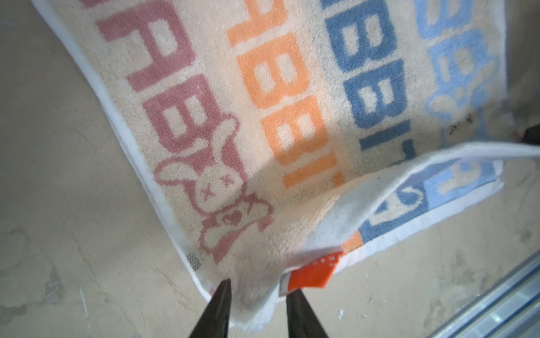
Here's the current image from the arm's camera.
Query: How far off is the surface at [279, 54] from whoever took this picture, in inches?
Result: 4.9
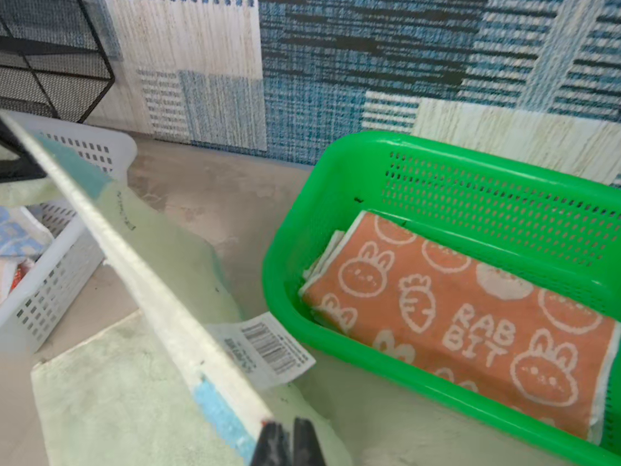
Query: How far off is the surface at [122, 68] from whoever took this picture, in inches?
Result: 21.4
